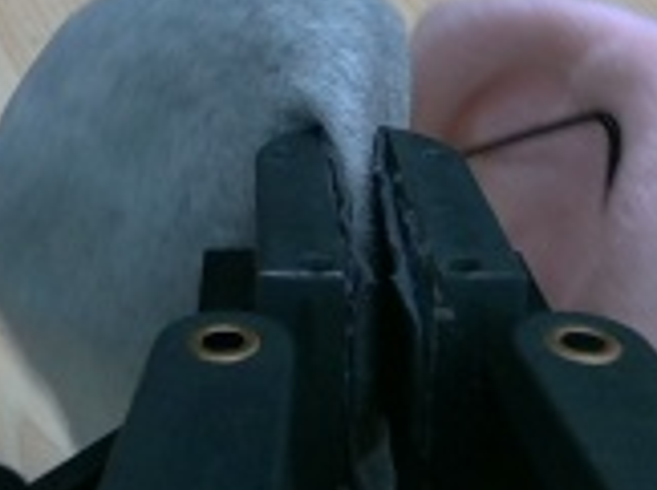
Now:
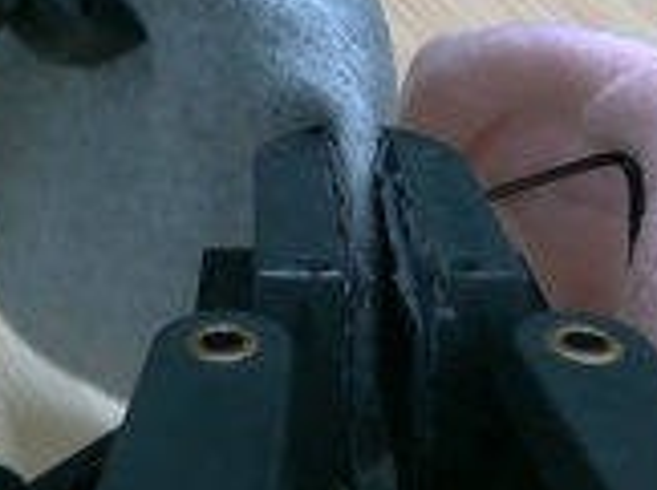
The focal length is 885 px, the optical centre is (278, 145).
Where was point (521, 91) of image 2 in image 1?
[516, 52]
